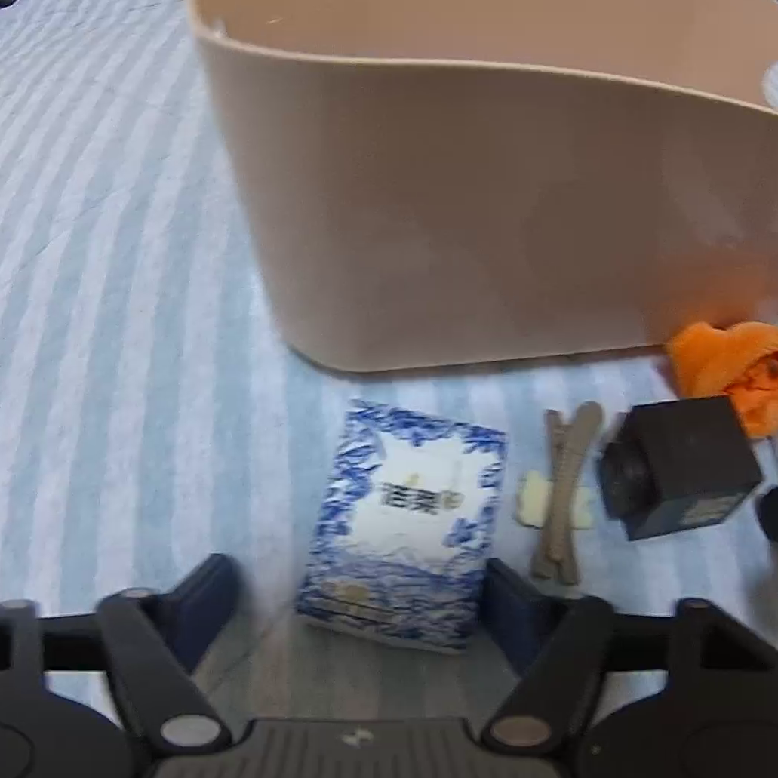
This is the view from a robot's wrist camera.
Horizontally in the image, the beige storage bin at (507, 212) is, relative to the orange cloth at (748, 365), to the left.
The vertical direction in the picture that takes the beige storage bin at (507, 212) to the black cube box at (684, 475) is down.
The horizontal direction the black cube box at (684, 475) must move in the image to reach the blue-and-white tissue pack is left.
In this shot, the vertical image direction of the blue-and-white tissue pack with respect to the orange cloth at (748, 365) is down.
